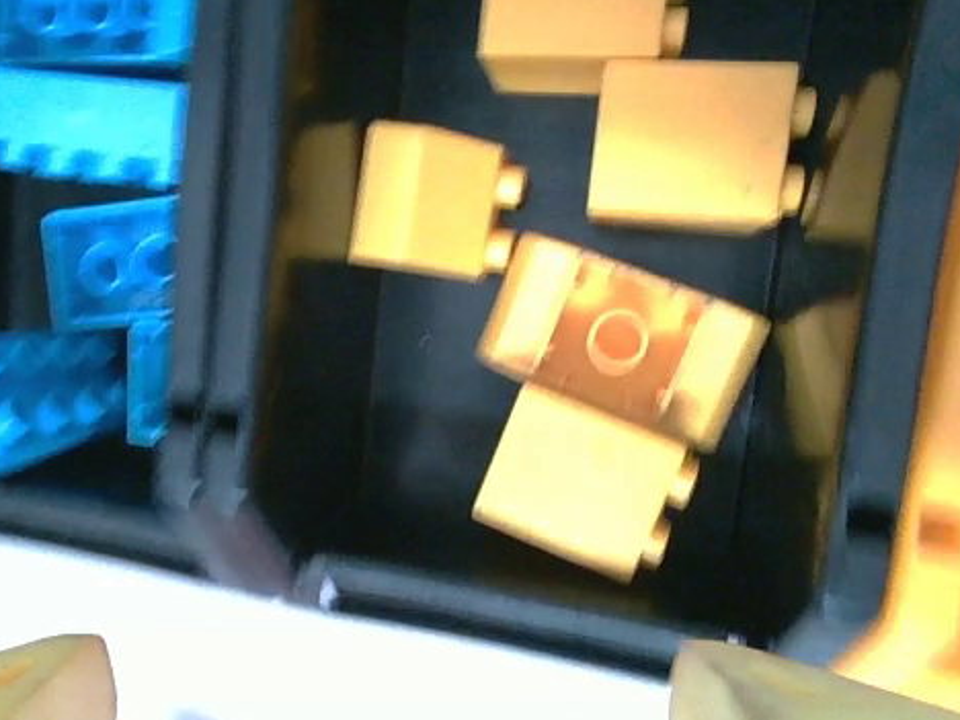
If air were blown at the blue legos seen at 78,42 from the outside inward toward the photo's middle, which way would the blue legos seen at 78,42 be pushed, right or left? right
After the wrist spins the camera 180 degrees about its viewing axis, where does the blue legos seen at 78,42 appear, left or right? right
